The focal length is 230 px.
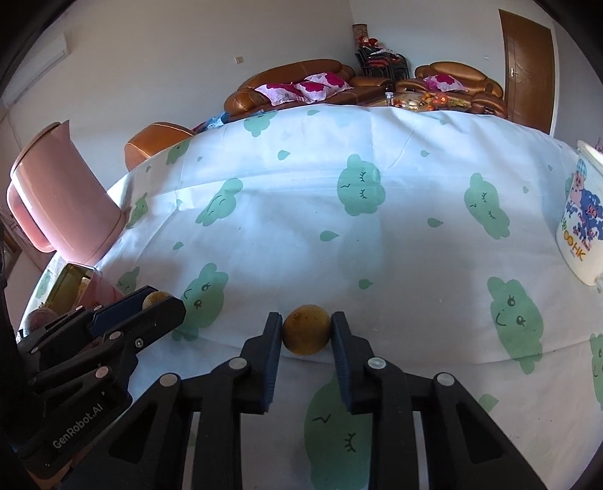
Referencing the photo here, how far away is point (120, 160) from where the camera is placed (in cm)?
156.9

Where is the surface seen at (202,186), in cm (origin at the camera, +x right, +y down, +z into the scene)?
(-12.2, -8.8, 25.0)

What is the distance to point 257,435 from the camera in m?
0.092

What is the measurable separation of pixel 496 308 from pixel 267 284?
0.497ft

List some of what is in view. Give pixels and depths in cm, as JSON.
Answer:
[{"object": "round yellow-orange fruit", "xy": [306, 334], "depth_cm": 10.5}]

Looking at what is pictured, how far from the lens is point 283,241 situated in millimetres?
177

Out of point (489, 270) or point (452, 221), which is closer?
point (489, 270)

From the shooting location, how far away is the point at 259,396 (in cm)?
6.6

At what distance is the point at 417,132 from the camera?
0.178 m

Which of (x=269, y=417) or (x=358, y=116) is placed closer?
(x=269, y=417)

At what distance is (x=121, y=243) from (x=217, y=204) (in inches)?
6.34

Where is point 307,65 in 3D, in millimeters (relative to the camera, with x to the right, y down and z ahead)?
(44, -2497, 2198)

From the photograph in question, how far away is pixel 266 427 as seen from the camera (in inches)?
3.74

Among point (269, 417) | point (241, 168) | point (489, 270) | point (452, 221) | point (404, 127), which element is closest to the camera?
point (269, 417)

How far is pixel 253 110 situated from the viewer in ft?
6.143

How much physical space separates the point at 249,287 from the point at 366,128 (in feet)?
0.591

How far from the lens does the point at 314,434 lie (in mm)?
89

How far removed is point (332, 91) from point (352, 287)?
271.6 centimetres
